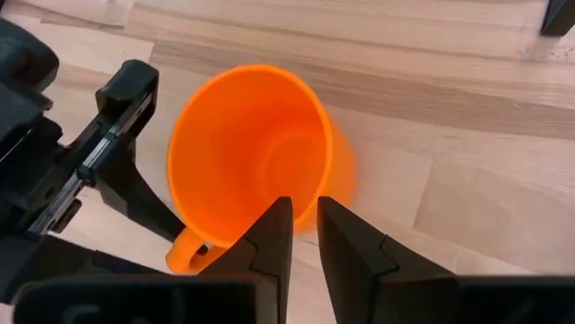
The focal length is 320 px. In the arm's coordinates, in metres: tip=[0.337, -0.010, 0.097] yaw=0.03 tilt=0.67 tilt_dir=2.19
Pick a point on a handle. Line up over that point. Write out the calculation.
Handle: pixel (183, 259)
Going straight down, the gripper lands at: (362, 211)
Error right in the image ≈ -0.081 m
Error up in the image ≈ -0.026 m
Image right, in the arm's axes = (cos(yaw), sin(yaw)) = (cos(0.03), sin(0.03)) = (1.000, 0.030)
Image up, in the arm's axes = (-sin(yaw), cos(yaw)) = (-0.030, 1.000)
Move = error right * image right + error up * image up = -0.081 * (1.000, 0.030) + (-0.026) * (-0.030, 1.000) = (-0.080, -0.028) m
Target = tip + move = (0.337, -0.010) + (-0.080, -0.028) = (0.257, -0.038) m
Distance to move = sqrt((-0.080)^2 + (-0.028)^2) = 0.085 m
Lined up already (within 0.02 m)? 0.085 >= 0.02, so no
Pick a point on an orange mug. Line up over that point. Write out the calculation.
Orange mug: pixel (260, 149)
Going straight down, the gripper lands at: (362, 211)
Error right in the image ≈ -0.066 m
Error up in the image ≈ 0.043 m
Image right, in the arm's axes = (cos(yaw), sin(yaw)) = (cos(0.03), sin(0.03)) = (1.000, 0.030)
Image up, in the arm's axes = (-sin(yaw), cos(yaw)) = (-0.030, 1.000)
Move = error right * image right + error up * image up = -0.066 * (1.000, 0.030) + 0.043 * (-0.030, 1.000) = (-0.067, 0.041) m
Target = tip + move = (0.337, -0.010) + (-0.067, 0.041) = (0.270, 0.031) m
Distance to move = sqrt((-0.067)^2 + 0.041^2) = 0.079 m
Lined up already (within 0.02 m)? 0.079 >= 0.02, so no
